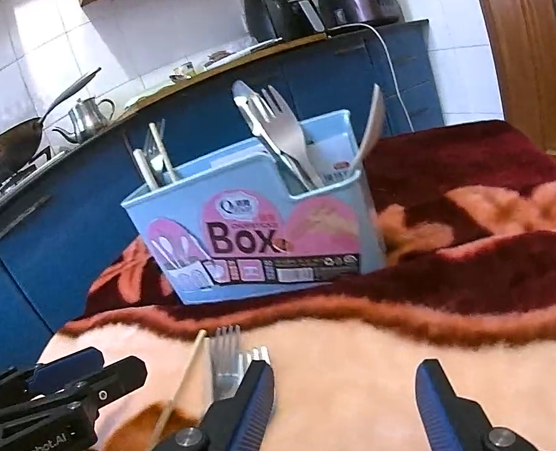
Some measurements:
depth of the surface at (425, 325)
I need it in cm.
18.4 centimetres from the camera.

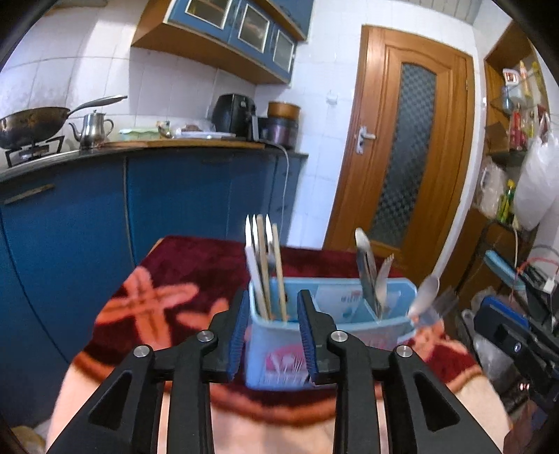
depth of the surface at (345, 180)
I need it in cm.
130.4 centimetres from the camera.

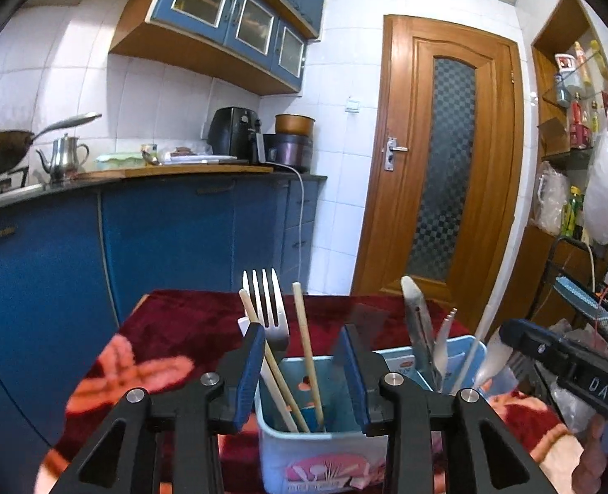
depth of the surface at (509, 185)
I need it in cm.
102.4 centimetres from the camera.

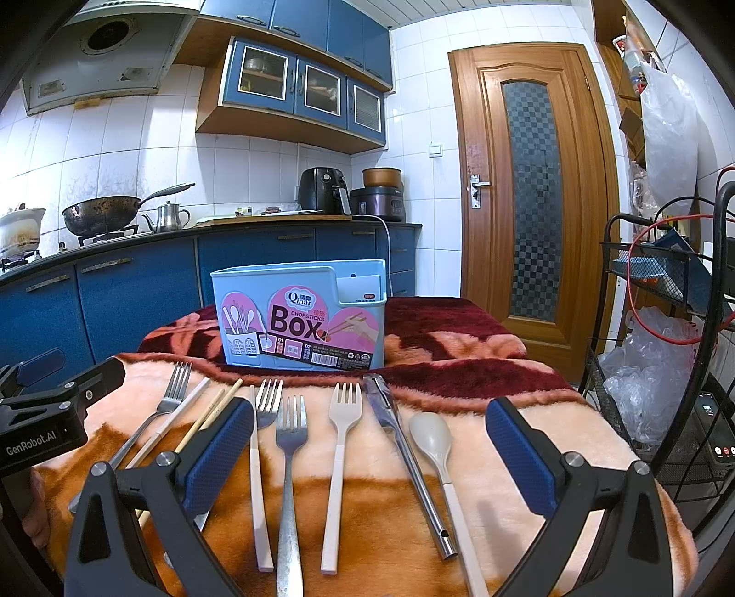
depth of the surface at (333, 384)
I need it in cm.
25.5 centimetres from the camera.

